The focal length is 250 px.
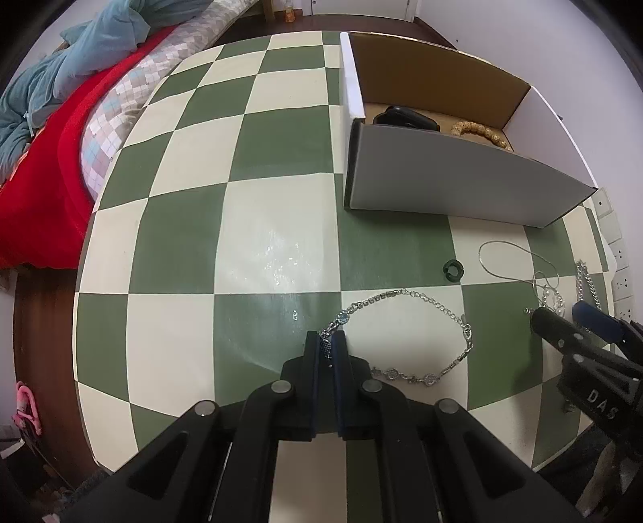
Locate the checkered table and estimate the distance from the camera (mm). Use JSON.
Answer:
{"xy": [181, 250], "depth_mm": 146}

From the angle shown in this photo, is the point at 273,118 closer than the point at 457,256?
No

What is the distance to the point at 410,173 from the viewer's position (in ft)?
0.376

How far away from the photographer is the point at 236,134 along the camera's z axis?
0.173 metres

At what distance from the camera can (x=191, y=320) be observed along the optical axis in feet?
0.440

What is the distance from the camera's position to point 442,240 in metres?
0.146

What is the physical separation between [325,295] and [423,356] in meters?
0.067

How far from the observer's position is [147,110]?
19.8 cm

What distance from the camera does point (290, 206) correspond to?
15.3 centimetres

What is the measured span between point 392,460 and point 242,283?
0.121 m

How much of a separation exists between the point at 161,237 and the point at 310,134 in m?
0.137

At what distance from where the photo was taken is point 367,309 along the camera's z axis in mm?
135

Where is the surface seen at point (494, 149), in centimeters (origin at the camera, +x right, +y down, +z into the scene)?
(8.3, -6.0, 8.7)

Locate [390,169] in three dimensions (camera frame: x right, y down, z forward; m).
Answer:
(0.033, -0.052, 0.113)

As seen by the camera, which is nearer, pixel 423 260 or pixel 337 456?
pixel 337 456

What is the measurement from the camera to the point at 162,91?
8.20 inches

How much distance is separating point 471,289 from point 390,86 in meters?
0.179

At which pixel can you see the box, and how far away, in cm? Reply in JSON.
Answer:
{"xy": [454, 181], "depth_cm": 11.6}

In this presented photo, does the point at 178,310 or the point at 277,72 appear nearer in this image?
the point at 178,310

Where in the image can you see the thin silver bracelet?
[426,334]
